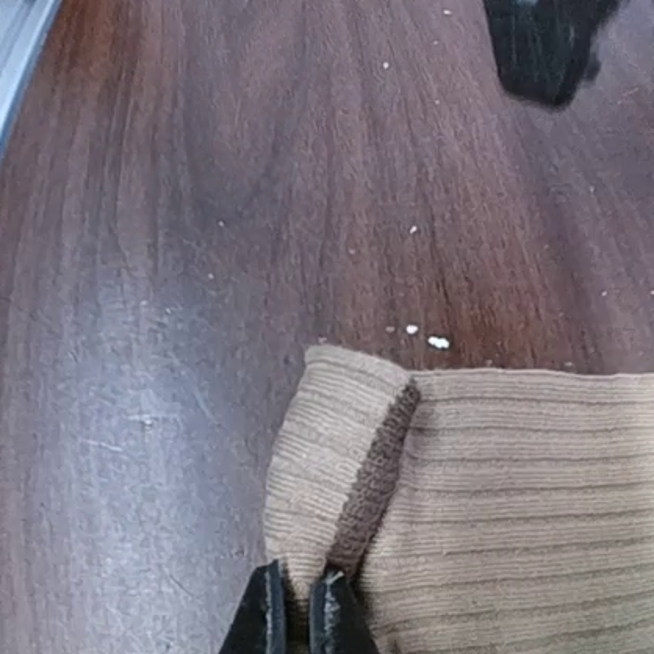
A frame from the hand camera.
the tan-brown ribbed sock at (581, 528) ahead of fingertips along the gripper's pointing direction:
0.9 cm
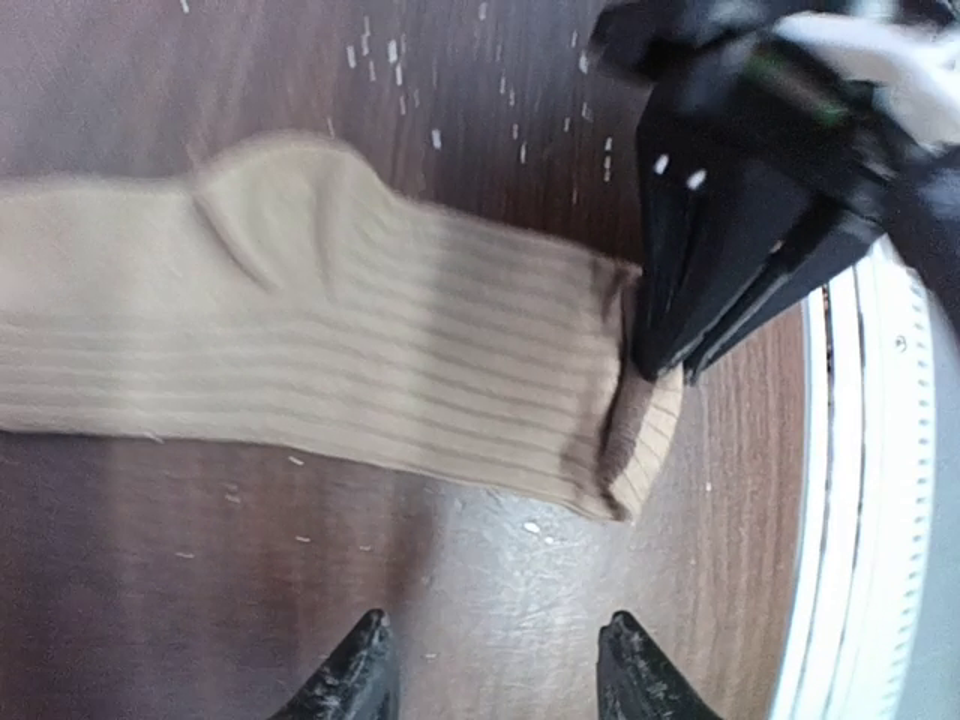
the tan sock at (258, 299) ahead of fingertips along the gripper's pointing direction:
6.7 cm
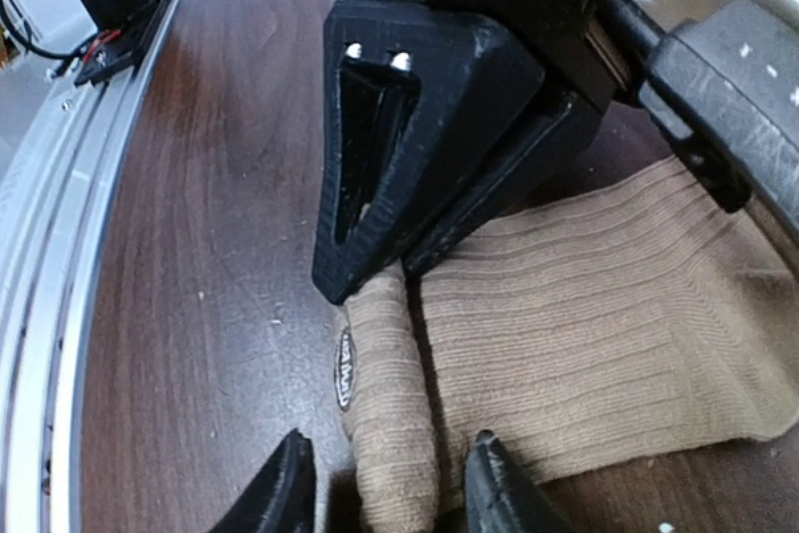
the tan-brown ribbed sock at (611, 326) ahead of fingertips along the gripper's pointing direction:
2.2 cm
